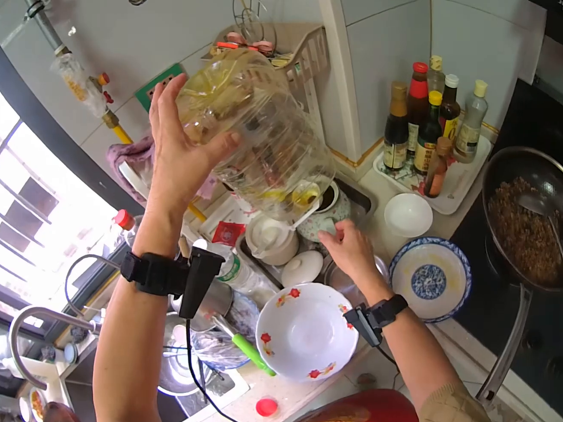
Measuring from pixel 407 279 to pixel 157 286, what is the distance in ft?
1.583

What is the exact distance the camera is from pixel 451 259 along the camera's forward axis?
46.9 centimetres

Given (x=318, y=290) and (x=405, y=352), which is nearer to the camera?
(x=405, y=352)

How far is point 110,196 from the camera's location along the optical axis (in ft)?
1.776

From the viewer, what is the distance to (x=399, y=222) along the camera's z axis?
1.761 feet

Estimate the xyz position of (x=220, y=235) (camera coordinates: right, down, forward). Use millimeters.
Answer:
(-163, 64, 690)

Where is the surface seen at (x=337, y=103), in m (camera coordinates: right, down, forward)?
(0.118, -0.228, 0.515)

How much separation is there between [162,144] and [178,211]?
0.228ft

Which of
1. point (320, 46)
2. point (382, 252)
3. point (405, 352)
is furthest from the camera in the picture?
point (382, 252)

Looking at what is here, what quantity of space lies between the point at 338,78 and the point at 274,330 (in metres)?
0.522

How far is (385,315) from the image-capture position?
0.323 meters

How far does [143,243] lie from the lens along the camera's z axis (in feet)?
0.700

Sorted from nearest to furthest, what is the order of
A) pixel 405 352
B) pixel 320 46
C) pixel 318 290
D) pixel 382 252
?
1. pixel 405 352
2. pixel 320 46
3. pixel 318 290
4. pixel 382 252

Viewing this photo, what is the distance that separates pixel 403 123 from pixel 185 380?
891 millimetres

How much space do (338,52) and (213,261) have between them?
0.397m

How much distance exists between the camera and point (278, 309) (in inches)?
20.17

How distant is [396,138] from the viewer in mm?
566

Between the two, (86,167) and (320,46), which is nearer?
(320,46)

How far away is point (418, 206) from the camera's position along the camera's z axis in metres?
0.525

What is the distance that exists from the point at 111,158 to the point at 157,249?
276 mm

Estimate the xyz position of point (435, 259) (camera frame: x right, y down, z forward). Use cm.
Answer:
(33.2, 10.5, 49.2)

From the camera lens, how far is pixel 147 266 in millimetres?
206
